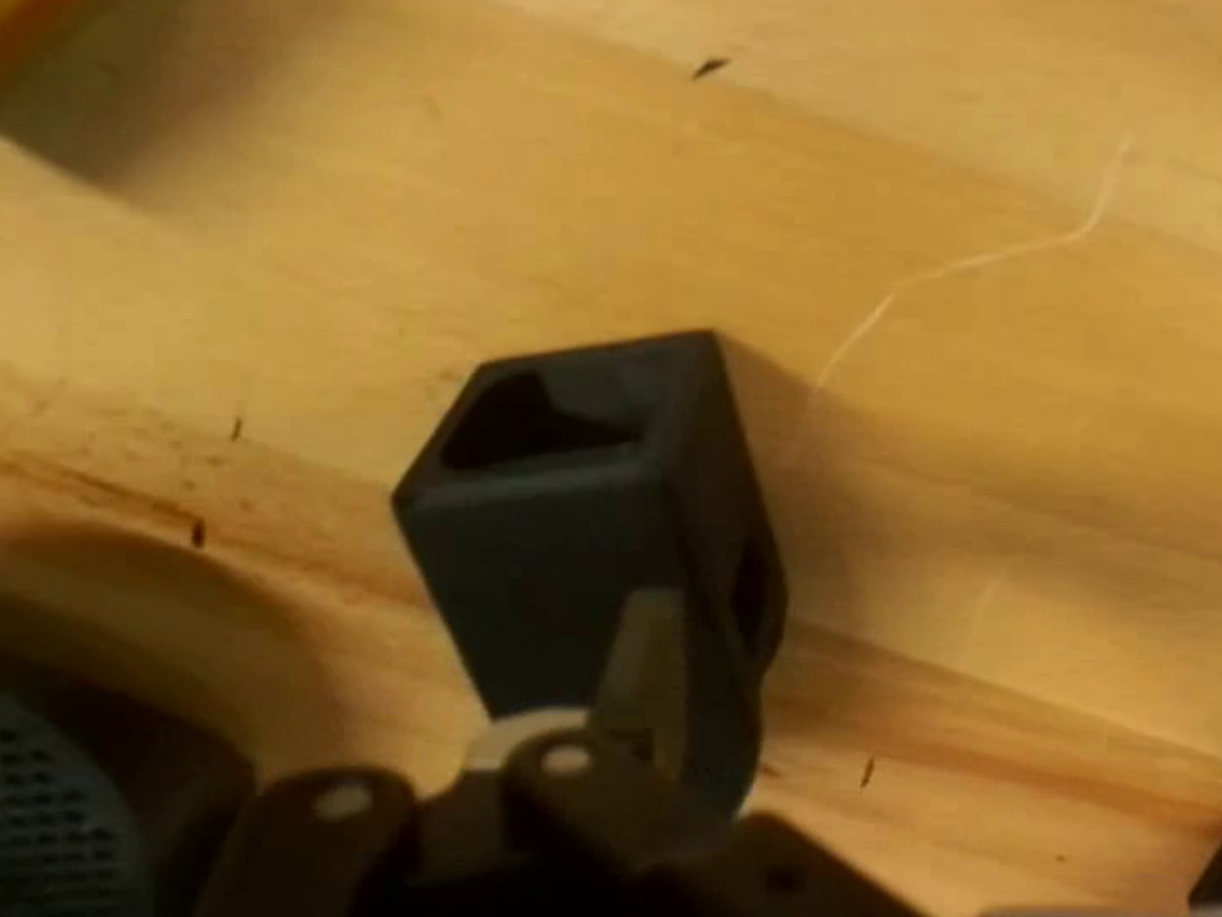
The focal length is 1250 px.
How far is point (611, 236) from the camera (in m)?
0.204
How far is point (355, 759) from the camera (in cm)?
28.6
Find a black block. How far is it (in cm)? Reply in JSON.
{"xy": [580, 500], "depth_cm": 17.8}
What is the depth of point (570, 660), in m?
0.195
